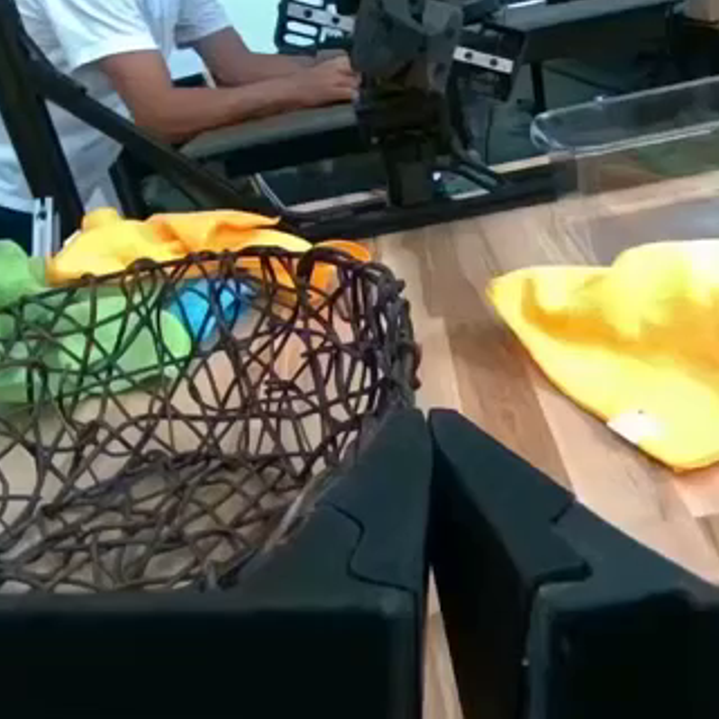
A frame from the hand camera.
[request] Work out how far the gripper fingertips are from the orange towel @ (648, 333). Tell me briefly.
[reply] Approximately 35.6 cm.
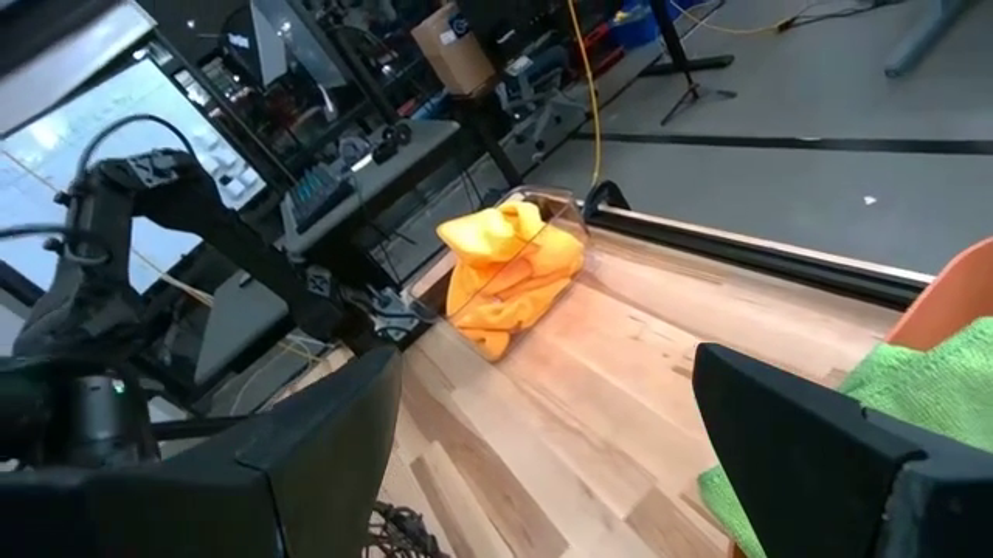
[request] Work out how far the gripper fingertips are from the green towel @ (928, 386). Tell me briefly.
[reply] Approximately 19.5 cm.
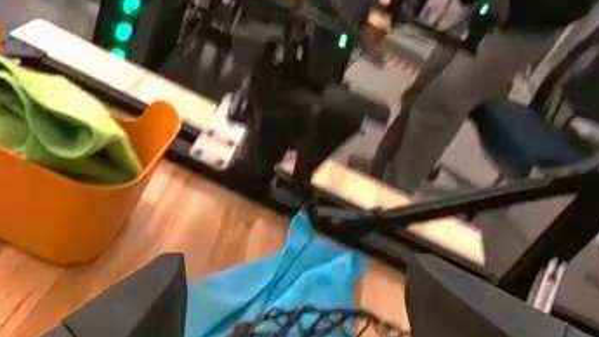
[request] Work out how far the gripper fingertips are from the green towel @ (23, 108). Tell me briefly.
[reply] Approximately 40.4 cm.
